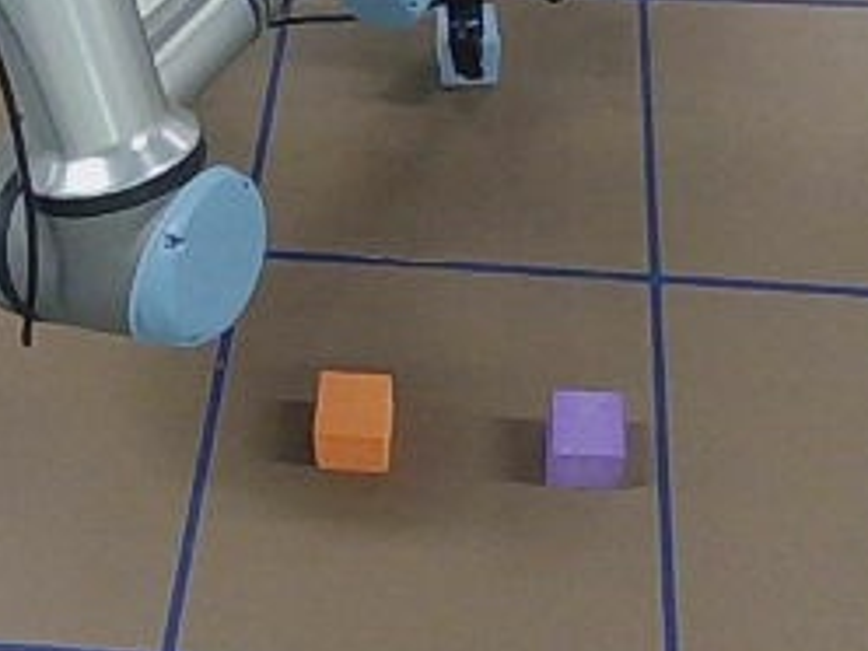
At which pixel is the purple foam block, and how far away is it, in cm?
(589, 425), 107.1 cm
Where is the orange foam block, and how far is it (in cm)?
(355, 414), 107.1 cm
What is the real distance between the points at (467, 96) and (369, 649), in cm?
60.2
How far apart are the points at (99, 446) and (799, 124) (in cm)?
77.5
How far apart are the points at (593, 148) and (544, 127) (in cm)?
5.7
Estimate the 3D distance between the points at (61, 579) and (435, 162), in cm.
54.5
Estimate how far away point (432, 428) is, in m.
1.136
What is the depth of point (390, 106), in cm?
135.2
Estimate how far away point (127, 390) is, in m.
1.160
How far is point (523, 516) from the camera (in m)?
1.088
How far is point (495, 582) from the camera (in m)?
1.056
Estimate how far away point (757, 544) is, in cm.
107.4
